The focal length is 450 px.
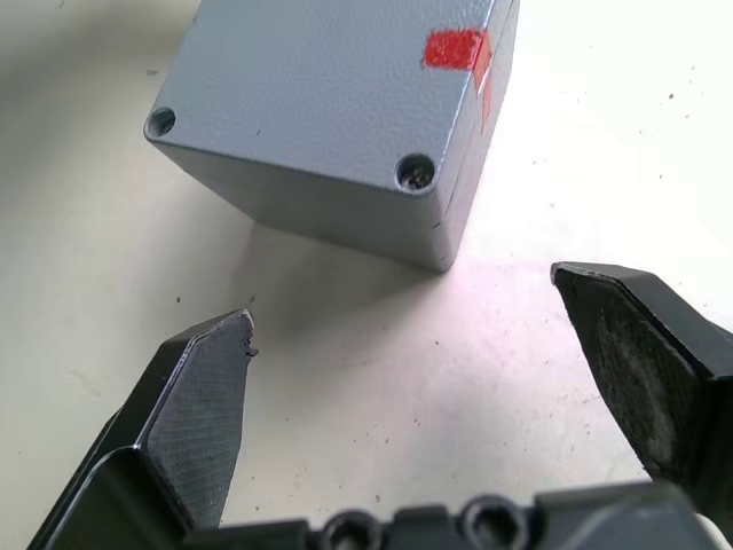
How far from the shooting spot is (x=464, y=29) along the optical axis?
0.095m

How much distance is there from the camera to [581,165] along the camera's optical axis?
0.147 meters

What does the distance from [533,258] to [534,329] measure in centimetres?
2.2

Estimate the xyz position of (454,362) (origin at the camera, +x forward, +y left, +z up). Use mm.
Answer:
(138, -27, -28)

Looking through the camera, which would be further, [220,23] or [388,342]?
[388,342]

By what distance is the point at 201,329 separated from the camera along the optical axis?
0.086 meters

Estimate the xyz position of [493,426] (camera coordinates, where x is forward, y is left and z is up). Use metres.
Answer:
(0.130, -0.037, -0.046)

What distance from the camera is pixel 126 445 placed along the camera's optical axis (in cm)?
6.0

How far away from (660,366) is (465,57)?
0.068m

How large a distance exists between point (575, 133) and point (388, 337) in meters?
0.093

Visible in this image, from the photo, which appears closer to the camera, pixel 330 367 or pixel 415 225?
pixel 415 225

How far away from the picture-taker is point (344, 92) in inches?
3.79

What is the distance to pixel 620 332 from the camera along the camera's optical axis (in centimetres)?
7.7

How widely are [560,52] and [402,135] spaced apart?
0.106 m

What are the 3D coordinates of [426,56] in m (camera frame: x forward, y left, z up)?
(0.095, -0.013, 0.045)

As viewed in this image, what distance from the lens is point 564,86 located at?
155mm

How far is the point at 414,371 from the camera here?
14.0 centimetres

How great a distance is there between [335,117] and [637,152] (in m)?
0.108

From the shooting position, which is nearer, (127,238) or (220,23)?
(220,23)

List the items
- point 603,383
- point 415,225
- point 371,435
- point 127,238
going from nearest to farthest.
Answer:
point 603,383, point 415,225, point 371,435, point 127,238

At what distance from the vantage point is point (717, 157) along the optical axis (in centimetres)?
14.0

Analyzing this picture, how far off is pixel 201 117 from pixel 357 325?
78mm

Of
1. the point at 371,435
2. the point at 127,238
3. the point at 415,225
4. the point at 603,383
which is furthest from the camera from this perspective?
the point at 127,238
